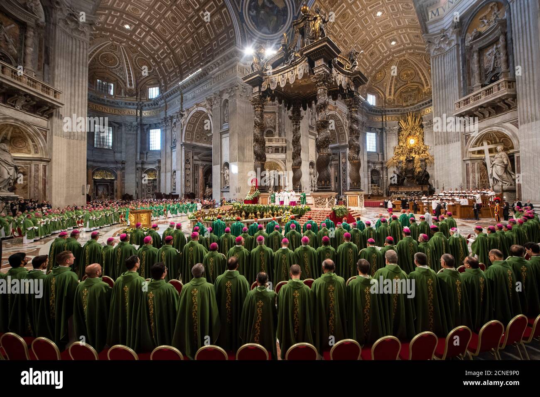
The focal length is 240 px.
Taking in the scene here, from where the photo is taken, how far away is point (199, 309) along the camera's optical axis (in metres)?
2.49

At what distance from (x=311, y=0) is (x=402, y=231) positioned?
20646 millimetres

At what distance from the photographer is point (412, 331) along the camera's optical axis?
271 cm

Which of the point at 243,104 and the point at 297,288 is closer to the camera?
the point at 297,288

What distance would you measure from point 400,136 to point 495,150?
17.6m

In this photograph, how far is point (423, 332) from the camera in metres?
1.92

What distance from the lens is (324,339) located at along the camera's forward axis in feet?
8.52

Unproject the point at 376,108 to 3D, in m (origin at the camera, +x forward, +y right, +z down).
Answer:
(31.05, 13.69, -11.60)

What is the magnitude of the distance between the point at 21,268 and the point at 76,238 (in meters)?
2.37

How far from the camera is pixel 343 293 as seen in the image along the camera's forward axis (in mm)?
2635

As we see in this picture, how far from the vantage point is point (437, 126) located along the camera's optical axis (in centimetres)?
1641

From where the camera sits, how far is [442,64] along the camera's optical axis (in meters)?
16.4

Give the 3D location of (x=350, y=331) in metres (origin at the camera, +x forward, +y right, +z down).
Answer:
(2.78, 0.93, 1.54)

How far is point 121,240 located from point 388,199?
2449 cm

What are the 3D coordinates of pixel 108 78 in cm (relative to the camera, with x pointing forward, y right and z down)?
(3022, -2031, -1505)

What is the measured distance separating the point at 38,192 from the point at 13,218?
5495 mm

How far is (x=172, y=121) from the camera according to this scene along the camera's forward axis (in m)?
28.8

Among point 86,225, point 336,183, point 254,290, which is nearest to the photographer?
point 254,290

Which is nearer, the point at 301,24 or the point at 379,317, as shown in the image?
the point at 379,317

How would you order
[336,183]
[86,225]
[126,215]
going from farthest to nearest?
[336,183] → [126,215] → [86,225]

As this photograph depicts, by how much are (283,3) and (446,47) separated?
44.5 ft

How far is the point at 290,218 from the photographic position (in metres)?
10.6
